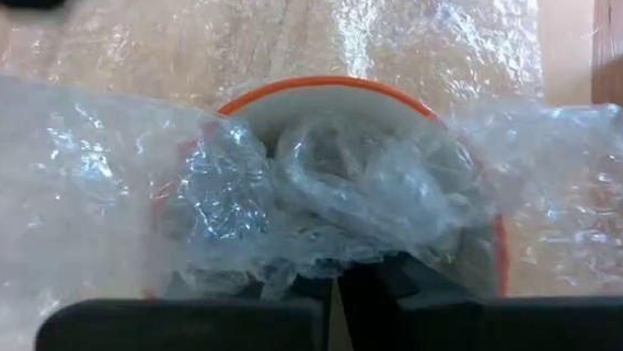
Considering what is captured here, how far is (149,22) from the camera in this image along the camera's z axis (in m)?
0.192

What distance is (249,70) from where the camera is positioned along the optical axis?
0.190 meters

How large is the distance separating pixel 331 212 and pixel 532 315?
64 millimetres

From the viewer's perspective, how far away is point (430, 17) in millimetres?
203

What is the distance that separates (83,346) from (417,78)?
19.3 centimetres

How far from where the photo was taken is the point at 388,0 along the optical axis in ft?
0.668

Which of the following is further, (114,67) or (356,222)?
(114,67)

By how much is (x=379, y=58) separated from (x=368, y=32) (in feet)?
0.056

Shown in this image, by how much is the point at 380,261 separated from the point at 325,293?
0.015 metres

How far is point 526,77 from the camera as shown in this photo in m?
0.200

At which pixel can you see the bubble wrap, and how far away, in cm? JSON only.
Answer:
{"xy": [309, 258], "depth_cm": 7.2}

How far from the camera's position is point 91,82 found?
18.4 centimetres

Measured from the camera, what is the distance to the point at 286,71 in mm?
192

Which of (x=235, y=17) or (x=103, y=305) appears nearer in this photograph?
(x=103, y=305)

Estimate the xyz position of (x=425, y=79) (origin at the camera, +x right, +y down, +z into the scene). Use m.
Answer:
(0.063, -0.053, 0.196)

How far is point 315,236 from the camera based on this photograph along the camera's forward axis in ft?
0.277

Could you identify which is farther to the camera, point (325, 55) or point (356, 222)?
point (325, 55)

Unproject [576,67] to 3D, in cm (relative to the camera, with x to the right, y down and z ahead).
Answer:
(15.3, -6.2, 20.3)
